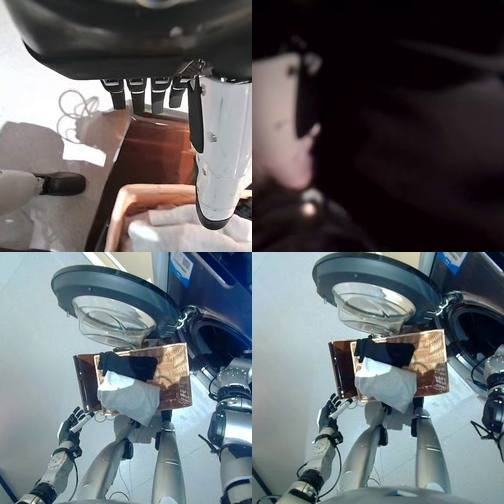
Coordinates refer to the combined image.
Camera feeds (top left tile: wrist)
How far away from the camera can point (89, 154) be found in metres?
0.54

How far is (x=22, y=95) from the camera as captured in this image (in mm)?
523

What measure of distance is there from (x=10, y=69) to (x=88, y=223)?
0.49 meters

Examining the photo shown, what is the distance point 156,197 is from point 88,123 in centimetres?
39.4

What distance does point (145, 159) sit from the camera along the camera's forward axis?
0.58 metres

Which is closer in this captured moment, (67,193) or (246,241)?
(246,241)

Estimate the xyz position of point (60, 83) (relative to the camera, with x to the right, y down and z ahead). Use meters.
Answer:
(-0.195, -0.128, 0.547)

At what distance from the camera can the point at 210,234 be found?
0.448 ft

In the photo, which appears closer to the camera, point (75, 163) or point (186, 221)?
point (186, 221)

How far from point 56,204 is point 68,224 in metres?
0.07

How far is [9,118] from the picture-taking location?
0.51 meters

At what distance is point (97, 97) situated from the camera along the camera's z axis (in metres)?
0.56

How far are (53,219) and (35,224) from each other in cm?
4.5

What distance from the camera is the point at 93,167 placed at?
0.54m

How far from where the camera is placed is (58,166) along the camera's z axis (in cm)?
52.2

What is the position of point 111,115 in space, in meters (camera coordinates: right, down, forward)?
(-0.043, -0.035, 0.568)

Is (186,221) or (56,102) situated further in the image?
(56,102)
